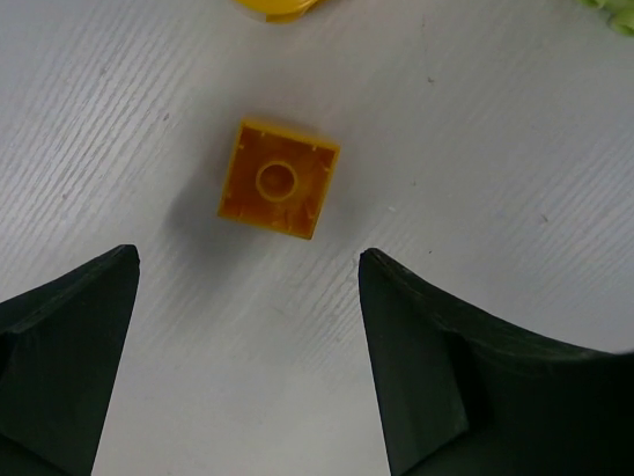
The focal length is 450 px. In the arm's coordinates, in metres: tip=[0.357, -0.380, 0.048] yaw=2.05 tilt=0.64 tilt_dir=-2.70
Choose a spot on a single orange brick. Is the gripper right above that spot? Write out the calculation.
Single orange brick: pixel (278, 176)
Where the gripper would land: (245, 239)
Error right in the picture: about 0.011 m
Error up in the picture: about 0.027 m
Picture right, in the arm's axes = (cos(yaw), sin(yaw)) = (cos(2.05), sin(2.05)) = (-0.461, 0.887)
Picture up, in the arm's axes = (-sin(yaw), cos(yaw)) = (-0.887, -0.461)
Move = error right * picture right + error up * picture up = 0.011 * (-0.461, 0.887) + 0.027 * (-0.887, -0.461) = (-0.029, -0.003) m
Goal = tip + move = (0.357, -0.380) + (-0.029, -0.003) = (0.328, -0.383) m
Distance to move = sqrt((-0.029)^2 + (-0.003)^2) = 0.029 m
Lined up (within 0.02 m)? 0.029 >= 0.02, so no
